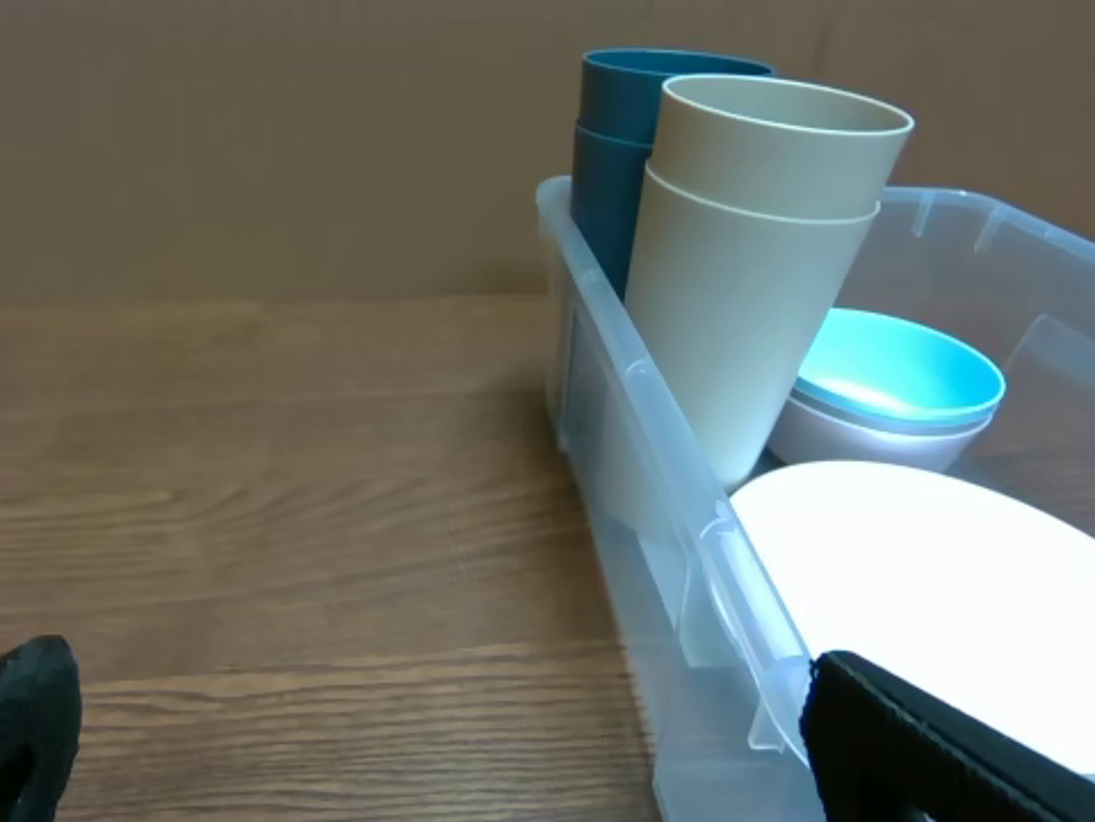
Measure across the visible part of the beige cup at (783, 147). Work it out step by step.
Real size: about 8.2 cm
Endpoints: (657, 125), (890, 167)
Size in the image = sqrt((890 - 657)^2 + (167 - 125)^2) = 237 px
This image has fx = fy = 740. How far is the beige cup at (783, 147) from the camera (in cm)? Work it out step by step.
Depth = focal length * real size / size in the image = 740 * 8.2 / 237 = 25.6 cm
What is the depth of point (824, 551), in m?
0.331
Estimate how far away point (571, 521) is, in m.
0.384
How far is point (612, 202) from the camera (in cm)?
35.8
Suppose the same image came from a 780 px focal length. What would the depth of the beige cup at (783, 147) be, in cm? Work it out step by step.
Depth = focal length * real size / size in the image = 780 * 8.2 / 237 = 27.0 cm
